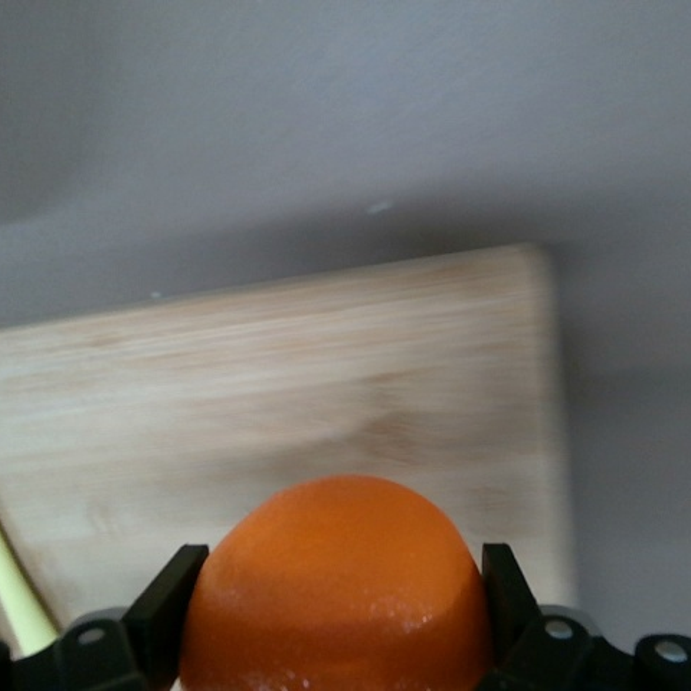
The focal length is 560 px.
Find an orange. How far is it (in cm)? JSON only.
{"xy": [344, 583], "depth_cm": 11.6}
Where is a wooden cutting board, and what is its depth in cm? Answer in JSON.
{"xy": [127, 432], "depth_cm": 21.1}
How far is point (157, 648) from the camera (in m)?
0.120
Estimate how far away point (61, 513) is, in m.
0.227
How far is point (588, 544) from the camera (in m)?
0.227
